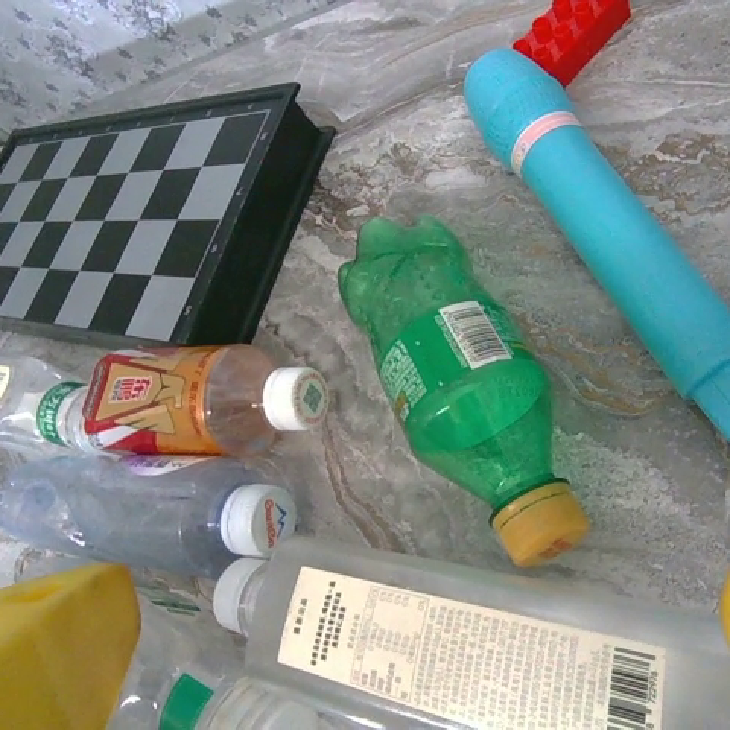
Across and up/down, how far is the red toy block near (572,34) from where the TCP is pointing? Right 7.7 cm, up 9.7 cm
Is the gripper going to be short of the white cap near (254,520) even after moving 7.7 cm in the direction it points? Yes
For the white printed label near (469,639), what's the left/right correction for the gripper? Right 1.3 cm
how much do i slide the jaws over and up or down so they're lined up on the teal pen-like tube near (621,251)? Right 7.8 cm, up 1.2 cm
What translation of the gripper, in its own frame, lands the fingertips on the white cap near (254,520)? Left 7.4 cm, down 9.7 cm, forward 13.3 cm
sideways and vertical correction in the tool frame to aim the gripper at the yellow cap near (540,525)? Right 3.8 cm, down 6.0 cm
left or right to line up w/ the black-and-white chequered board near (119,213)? Left
